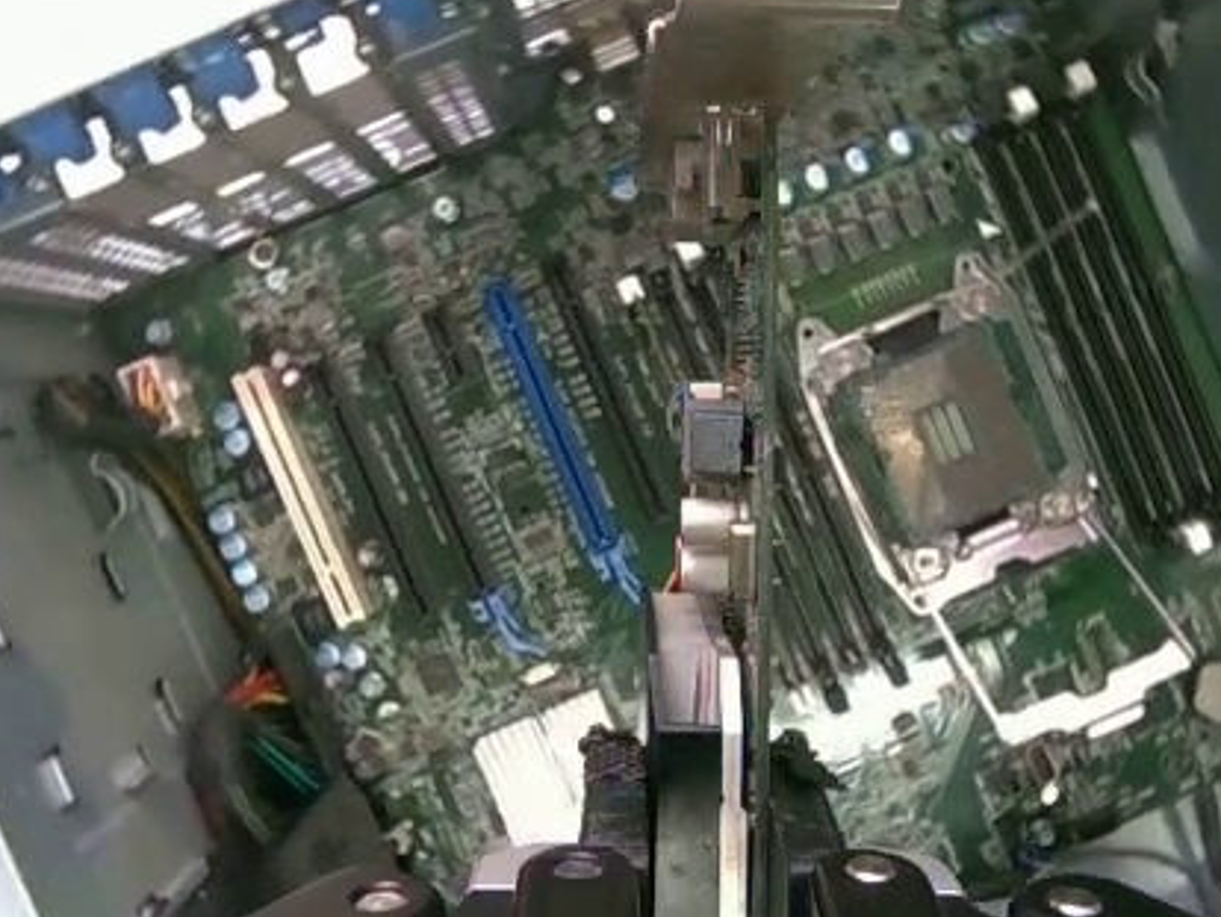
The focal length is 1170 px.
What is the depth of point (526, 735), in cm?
36.8
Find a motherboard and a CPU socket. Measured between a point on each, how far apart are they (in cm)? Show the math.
Motherboard: pixel (1039, 626), depth ≈ 37.8 cm
CPU socket: pixel (939, 414), depth ≈ 37.6 cm
Offset across the image ≈ 7.7 cm
Depth offset = 37.8 − 37.6 = 0.2 cm
Total distance = √(offset across the image² + depth offset²) = √(7.7² + 0.2²) = 7.7 cm
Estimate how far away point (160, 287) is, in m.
0.37
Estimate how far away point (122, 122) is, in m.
0.26
